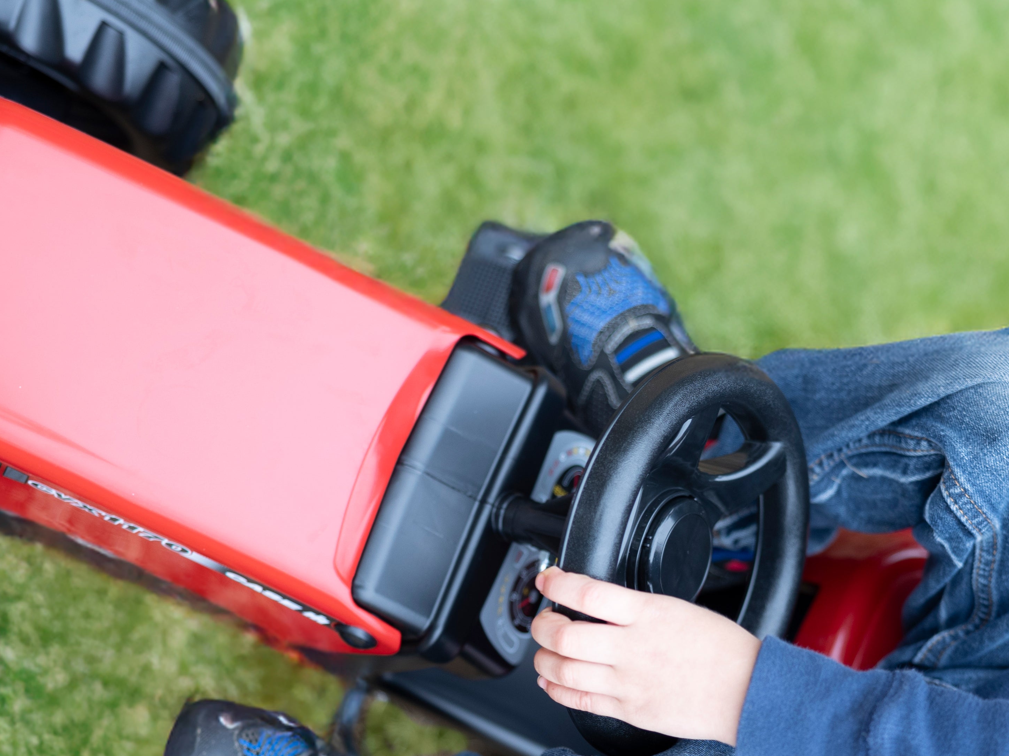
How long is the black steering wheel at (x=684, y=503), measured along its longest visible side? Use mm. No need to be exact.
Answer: Roughly 166 mm
